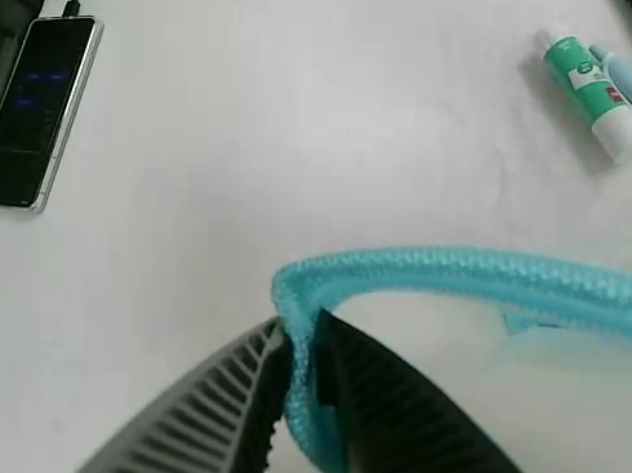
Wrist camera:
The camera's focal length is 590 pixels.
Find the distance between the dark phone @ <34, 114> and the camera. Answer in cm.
The camera is 34.3 cm from the dark phone @ <34, 114>.
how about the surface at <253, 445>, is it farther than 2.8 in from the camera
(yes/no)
yes
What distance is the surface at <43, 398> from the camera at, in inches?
Around 13.5 in.
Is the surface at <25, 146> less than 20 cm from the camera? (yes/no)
no
